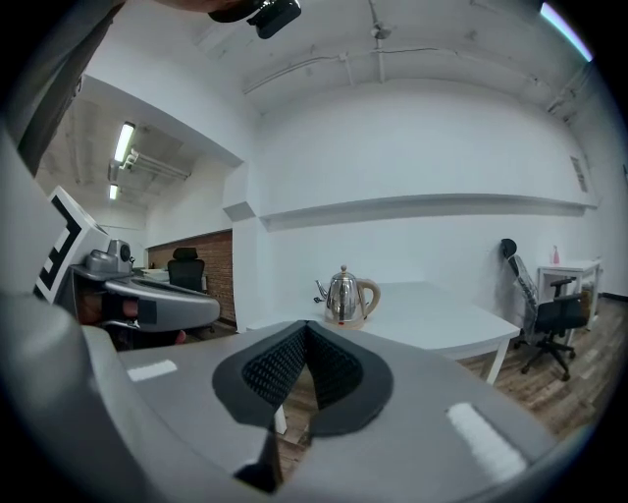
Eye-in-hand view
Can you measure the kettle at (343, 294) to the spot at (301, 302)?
about 0.415 m
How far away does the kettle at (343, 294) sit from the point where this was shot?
about 0.524 m
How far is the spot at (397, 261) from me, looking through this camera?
about 1.181 m
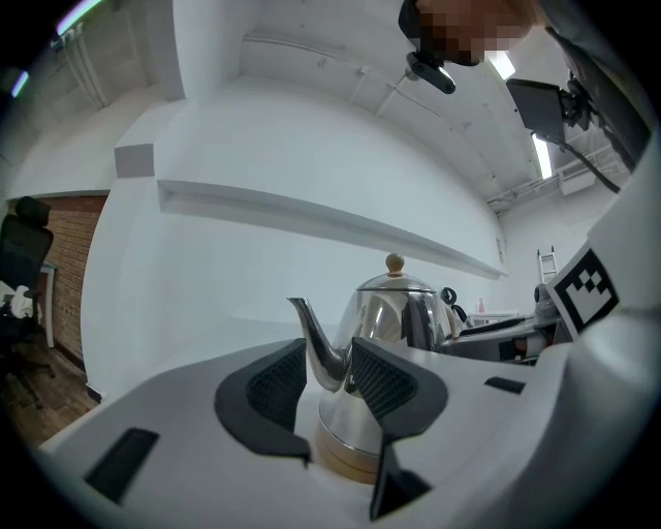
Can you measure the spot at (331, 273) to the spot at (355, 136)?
about 1.239 m
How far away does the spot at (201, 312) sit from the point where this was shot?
about 0.694 m
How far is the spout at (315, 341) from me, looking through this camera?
about 0.135 m
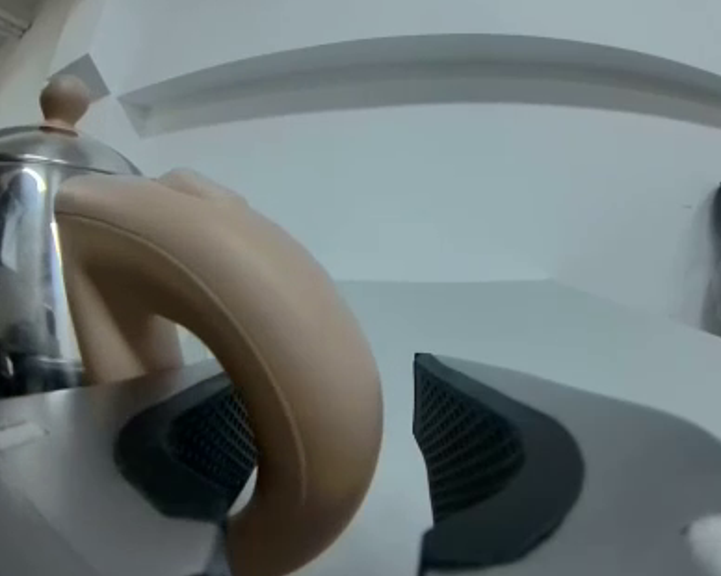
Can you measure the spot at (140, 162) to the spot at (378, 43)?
about 1.074 m
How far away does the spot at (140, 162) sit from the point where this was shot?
about 0.919 m
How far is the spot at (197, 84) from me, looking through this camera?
about 0.748 m
